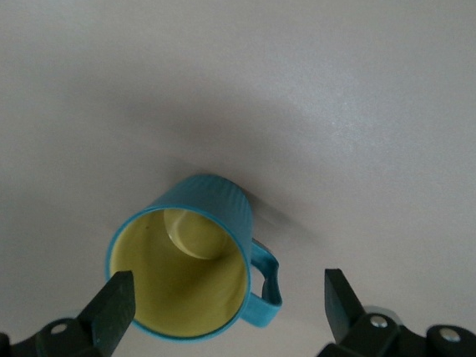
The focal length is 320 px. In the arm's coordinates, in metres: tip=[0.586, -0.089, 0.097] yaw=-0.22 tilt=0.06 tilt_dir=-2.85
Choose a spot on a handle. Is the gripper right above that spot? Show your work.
Handle: at (262, 309)
Spot straight below the gripper: (243, 212)
Error right in the image ≈ 0.017 m
Error up in the image ≈ -0.035 m
Image right, in the arm's axes = (cos(yaw), sin(yaw)) = (cos(-0.22), sin(-0.22)) = (0.976, -0.218)
Image up, in the arm's axes = (-sin(yaw), cos(yaw)) = (0.218, 0.976)
Move = error right · image right + error up · image up = 0.017 · (0.976, -0.218) + (-0.035) · (0.218, 0.976) = (0.009, -0.038) m
Goal = tip + move = (0.586, -0.089) + (0.009, -0.038) = (0.595, -0.127) m
Length of the move = √(0.009² + (-0.038)²) = 0.039 m
Lined up (within 0.02 m)? 0.039 ≥ 0.02, so no
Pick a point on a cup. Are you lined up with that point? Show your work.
Cup: at (188, 248)
Spot straight below the gripper: (243, 212)
Error right in the image ≈ -0.047 m
Error up in the image ≈ -0.033 m
Image right, in the arm's axes = (cos(yaw), sin(yaw)) = (cos(-0.22), sin(-0.22)) = (0.976, -0.218)
Image up, in the arm's axes = (-sin(yaw), cos(yaw)) = (0.218, 0.976)
Move = error right · image right + error up · image up = -0.047 · (0.976, -0.218) + (-0.033) · (0.218, 0.976) = (-0.053, -0.022) m
Goal = tip + move = (0.586, -0.089) + (-0.053, -0.022) = (0.533, -0.111) m
Length of the move = √((-0.053)² + (-0.022)²) = 0.057 m
Lined up (within 0.02 m)? 0.057 ≥ 0.02, so no
